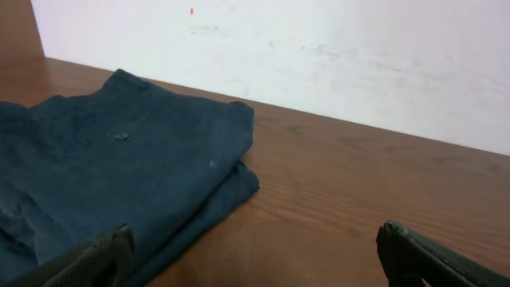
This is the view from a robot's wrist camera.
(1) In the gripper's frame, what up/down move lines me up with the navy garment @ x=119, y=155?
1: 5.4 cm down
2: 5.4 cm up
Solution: 1: 5.4 cm down
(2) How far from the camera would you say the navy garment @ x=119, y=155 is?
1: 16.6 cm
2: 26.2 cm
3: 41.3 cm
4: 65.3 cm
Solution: 2: 26.2 cm
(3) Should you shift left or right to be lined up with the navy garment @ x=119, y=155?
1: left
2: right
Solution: 1: left
